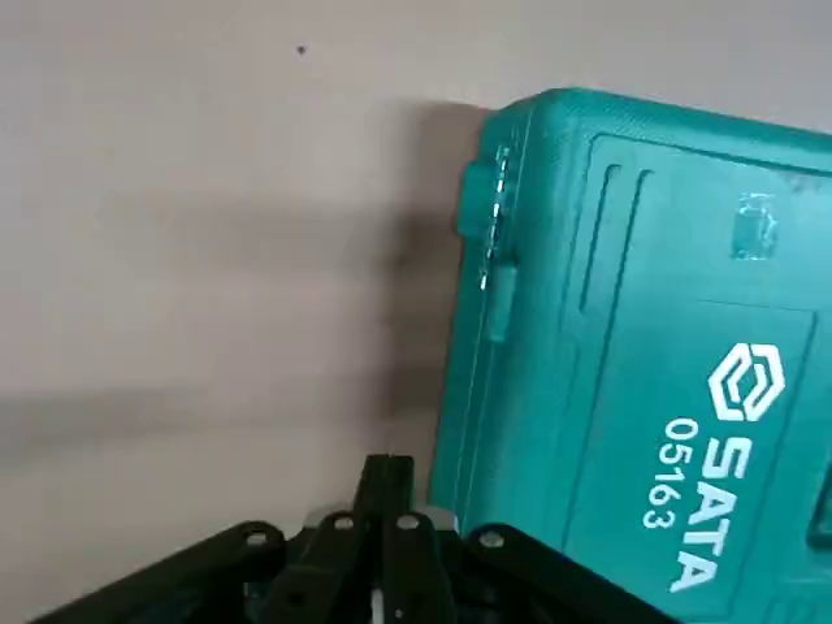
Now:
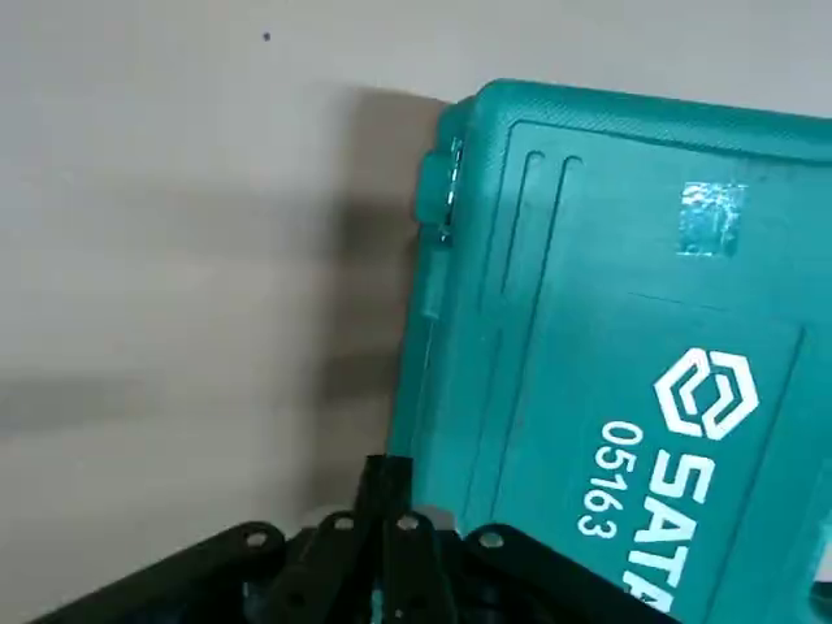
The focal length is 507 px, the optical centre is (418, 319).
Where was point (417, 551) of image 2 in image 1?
on the gripper
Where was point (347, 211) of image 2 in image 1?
[406, 224]
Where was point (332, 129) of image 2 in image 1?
[385, 142]
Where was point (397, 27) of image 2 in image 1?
[448, 37]
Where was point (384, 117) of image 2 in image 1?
[436, 128]
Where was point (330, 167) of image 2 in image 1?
[384, 180]
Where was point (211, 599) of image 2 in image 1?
on the gripper
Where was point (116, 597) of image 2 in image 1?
on the gripper
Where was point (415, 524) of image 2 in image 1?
on the gripper
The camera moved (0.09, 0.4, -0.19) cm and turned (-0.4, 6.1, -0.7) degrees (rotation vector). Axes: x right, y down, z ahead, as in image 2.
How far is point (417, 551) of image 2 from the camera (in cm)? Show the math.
Same point in image 1: it moves with the camera, so can't triangulate
Depth ≈ 9.7 cm
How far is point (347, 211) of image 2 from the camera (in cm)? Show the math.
Same point in image 1: (406, 224)
Lens distortion: small
Corrected for the turn = (406, 224) rotated by (0.4, -6.1, 0.7) degrees = (353, 219)
Shift in y = 219 - 211 = 8 px, too small to triangulate
Depth ≈ 27.1 cm
